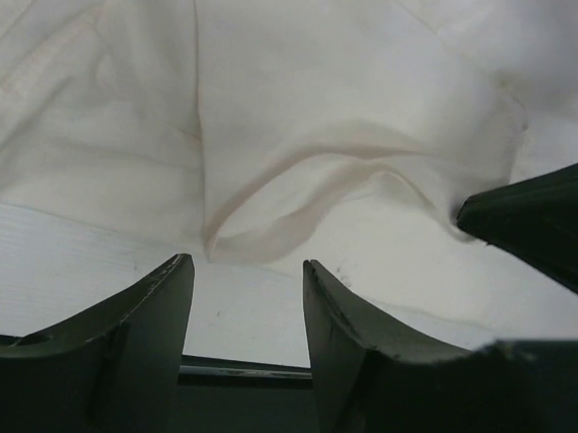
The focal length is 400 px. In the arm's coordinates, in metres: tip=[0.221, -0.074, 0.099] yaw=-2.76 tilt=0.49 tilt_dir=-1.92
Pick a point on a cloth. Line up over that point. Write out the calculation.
Cloth: pixel (272, 120)
Where the gripper would land: (201, 178)
Offset right in the picture: about 0.040 m
Offset up in the picture: about 0.029 m
Picture right, in the arm's axes = (cos(yaw), sin(yaw)) = (cos(-2.76), sin(-2.76)) = (-0.928, -0.372)
Picture up, in the arm's axes = (-sin(yaw), cos(yaw)) = (0.372, -0.928)
Move = offset right * picture right + offset up * picture up = 0.040 * (-0.928, -0.372) + 0.029 * (0.372, -0.928) = (-0.026, -0.042) m
Goal = tip + move = (0.221, -0.074) + (-0.026, -0.042) = (0.195, -0.116) m
Length of the move = sqrt((-0.026)^2 + (-0.042)^2) = 0.049 m
Lined up to begin with (within 0.02 m)? 0.049 >= 0.02, so no
